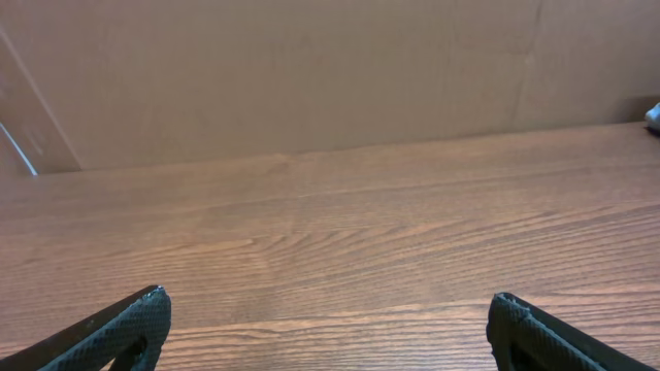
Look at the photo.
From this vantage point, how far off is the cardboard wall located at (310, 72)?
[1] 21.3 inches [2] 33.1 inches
1
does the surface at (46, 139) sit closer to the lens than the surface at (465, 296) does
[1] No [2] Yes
1
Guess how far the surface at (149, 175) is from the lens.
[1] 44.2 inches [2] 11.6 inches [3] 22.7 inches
3
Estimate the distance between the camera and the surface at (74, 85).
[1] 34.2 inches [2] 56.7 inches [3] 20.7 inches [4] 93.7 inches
3
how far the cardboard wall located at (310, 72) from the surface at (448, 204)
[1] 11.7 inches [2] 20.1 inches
1
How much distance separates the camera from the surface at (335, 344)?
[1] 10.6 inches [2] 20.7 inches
1
